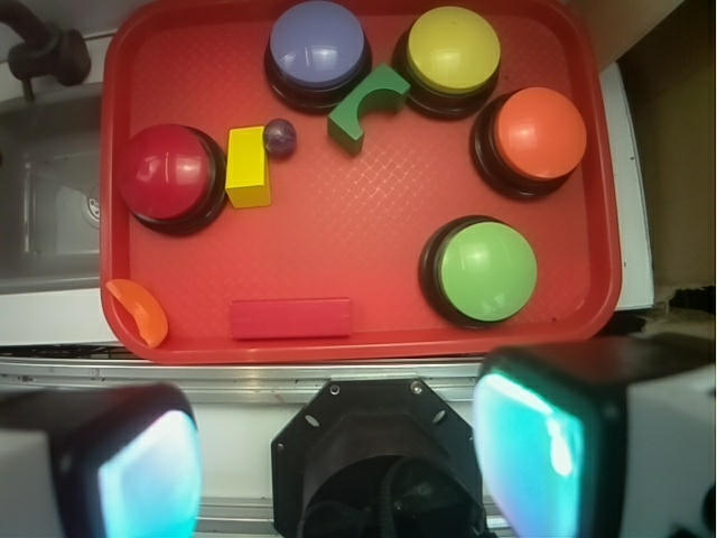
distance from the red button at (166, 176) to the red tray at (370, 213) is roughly 156 millimetres
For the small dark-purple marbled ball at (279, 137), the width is 24 millimetres.
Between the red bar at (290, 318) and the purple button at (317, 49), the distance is 200 millimetres.
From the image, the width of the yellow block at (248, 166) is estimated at 31 millimetres.
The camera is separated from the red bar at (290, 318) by 280 millimetres.
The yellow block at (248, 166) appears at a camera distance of 276 millimetres.
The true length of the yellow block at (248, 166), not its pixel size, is 62 millimetres.
